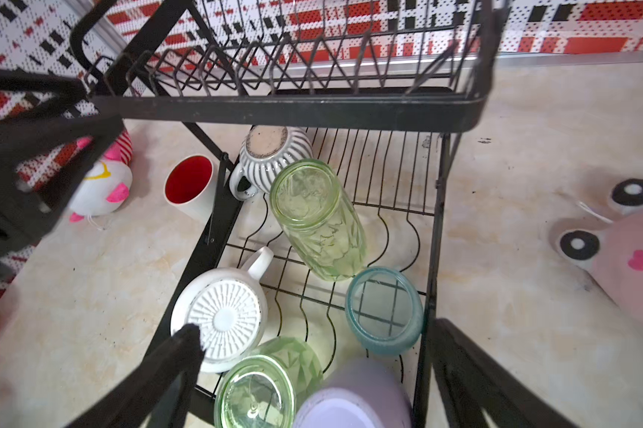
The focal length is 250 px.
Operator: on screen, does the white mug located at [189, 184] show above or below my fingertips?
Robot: In the picture, the white mug located at [189, 184] is above the fingertips.
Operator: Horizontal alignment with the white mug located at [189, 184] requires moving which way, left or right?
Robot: Relative to the end effector, the white mug located at [189, 184] falls on the left.
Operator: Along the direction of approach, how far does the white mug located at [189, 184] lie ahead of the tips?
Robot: The remaining forward travel before the fingers are even with the white mug located at [189, 184] is 31.9 centimetres.
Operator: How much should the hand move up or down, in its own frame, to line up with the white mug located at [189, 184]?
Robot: The gripper's vertical error to the white mug located at [189, 184], expressed in its own frame, is 7.6 centimetres down.
